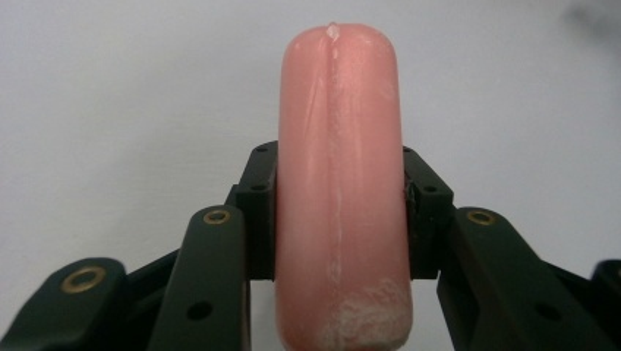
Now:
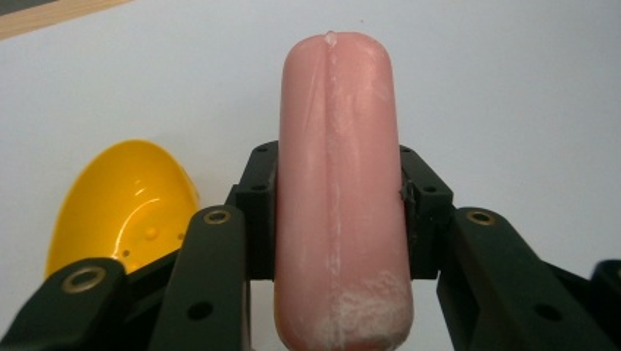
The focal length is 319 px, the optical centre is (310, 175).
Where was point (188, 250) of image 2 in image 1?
on the gripper
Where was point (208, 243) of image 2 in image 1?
on the gripper
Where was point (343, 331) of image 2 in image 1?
moved
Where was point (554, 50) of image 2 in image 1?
out of view
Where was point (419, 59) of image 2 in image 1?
out of view
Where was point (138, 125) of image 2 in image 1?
out of view
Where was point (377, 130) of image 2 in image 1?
moved
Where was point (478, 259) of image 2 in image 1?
on the gripper
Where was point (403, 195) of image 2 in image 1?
on the gripper
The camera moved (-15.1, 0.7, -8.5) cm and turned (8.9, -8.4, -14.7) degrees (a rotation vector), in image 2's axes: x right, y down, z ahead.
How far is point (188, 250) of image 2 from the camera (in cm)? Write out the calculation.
Match in image 1: it moves with the camera, so can't triangulate
Estimated depth ≈ 6.5 cm
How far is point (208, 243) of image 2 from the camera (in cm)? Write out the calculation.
Match in image 1: it moves with the camera, so can't triangulate
Estimated depth ≈ 6.8 cm
